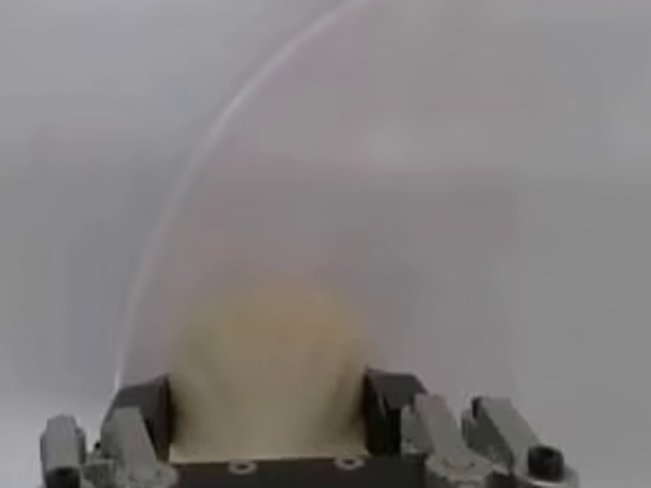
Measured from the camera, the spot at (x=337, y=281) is 26 cm away.
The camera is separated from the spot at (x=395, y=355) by 26 cm.
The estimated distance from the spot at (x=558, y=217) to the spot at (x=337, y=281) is 8 cm.
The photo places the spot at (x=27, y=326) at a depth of 26 cm.
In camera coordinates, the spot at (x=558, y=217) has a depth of 26 cm.
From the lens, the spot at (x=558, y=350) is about 26 cm away.
